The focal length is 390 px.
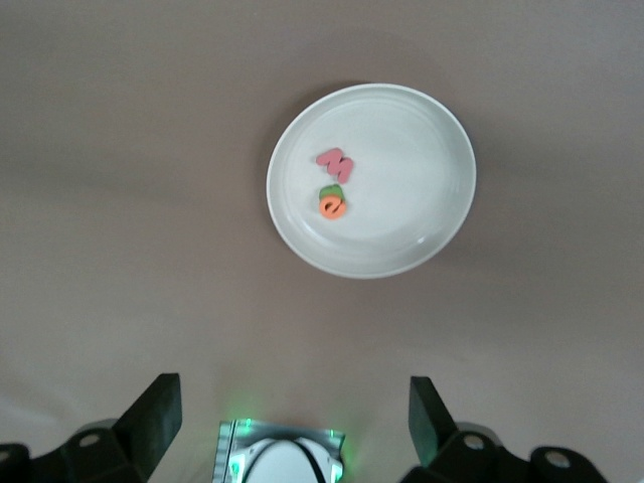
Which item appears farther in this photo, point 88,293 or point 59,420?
point 59,420

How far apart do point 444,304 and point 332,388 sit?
0.20 meters

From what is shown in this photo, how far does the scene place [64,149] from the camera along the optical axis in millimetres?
369

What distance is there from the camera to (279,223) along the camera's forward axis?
0.39 metres

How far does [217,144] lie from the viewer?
0.37m

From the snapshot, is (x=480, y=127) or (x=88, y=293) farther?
(x=88, y=293)

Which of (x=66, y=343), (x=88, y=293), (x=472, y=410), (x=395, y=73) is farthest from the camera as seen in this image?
(x=472, y=410)

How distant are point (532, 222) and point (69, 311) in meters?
0.55

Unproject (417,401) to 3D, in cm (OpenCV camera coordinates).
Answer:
(3.2, 5.5, 13.4)

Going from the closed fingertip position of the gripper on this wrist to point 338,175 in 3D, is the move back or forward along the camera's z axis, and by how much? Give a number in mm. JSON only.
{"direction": "forward", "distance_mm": 212}

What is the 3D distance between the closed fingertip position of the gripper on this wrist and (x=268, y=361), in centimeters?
37.4

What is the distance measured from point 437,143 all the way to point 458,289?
7.21 inches

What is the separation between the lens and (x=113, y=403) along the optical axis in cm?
56.3

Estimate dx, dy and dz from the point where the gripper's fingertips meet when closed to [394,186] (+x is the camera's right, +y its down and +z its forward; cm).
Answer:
(8.1, -11.6, 22.6)

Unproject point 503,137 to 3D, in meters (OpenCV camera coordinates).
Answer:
(0.169, -0.100, 0.366)

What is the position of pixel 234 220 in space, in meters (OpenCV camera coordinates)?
(-0.094, -0.023, 0.411)

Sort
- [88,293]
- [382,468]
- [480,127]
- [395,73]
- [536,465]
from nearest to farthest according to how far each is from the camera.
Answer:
1. [536,465]
2. [395,73]
3. [480,127]
4. [88,293]
5. [382,468]

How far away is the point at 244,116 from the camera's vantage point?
355 mm

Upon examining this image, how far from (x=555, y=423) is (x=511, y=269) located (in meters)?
0.32

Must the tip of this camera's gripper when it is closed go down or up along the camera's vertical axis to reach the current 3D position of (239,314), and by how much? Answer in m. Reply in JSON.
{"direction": "down", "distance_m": 0.028}

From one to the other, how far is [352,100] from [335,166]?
6.3 centimetres

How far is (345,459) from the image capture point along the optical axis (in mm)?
639

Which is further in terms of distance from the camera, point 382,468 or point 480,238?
point 382,468

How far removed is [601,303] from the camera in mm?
472

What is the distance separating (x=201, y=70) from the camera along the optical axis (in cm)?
33.5

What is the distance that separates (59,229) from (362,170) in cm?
32.7

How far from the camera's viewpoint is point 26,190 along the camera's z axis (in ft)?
1.28
